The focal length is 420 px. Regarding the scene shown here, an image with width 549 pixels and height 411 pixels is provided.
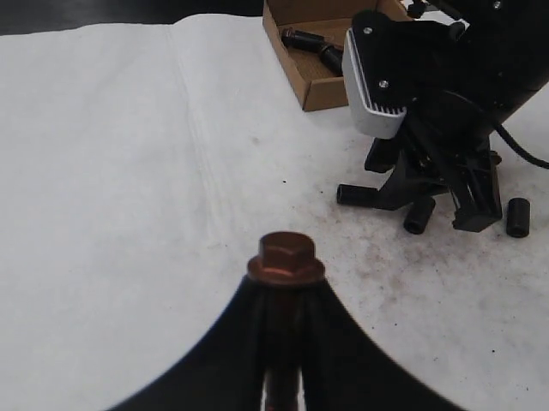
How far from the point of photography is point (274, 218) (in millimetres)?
358

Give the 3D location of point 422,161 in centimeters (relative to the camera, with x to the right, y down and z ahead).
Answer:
(9.7, -1.7, 28.0)

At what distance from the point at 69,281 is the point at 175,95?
207mm

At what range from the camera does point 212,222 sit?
0.348 meters

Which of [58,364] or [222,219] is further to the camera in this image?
[222,219]

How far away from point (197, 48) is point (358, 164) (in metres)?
0.225

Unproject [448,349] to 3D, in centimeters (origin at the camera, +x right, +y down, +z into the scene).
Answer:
(12.6, 11.9, 31.2)

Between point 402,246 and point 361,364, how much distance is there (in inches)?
11.83

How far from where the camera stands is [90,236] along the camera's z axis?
0.328 m

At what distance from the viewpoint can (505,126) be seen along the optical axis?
464 mm

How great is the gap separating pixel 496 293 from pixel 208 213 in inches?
9.54

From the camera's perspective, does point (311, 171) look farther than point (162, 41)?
No

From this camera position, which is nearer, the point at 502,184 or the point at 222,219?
the point at 222,219

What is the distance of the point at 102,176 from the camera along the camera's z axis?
36.2cm

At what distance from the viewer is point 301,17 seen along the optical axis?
518mm

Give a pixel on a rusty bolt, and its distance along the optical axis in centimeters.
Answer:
(285,258), 10.1 centimeters

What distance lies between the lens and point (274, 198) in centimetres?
37.0

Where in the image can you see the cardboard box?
[296,64]

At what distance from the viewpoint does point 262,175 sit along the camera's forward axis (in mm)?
383
